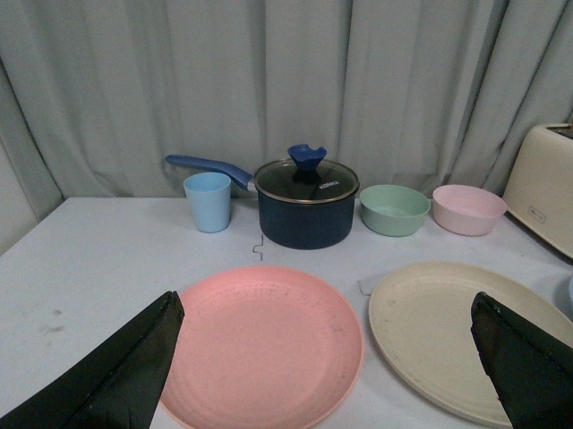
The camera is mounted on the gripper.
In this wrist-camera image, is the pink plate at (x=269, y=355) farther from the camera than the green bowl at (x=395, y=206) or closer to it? closer
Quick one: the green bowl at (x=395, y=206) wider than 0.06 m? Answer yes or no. yes
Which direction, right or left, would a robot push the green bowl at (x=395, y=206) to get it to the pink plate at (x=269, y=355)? left
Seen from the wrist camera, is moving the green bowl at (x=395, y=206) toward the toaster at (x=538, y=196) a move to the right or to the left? right
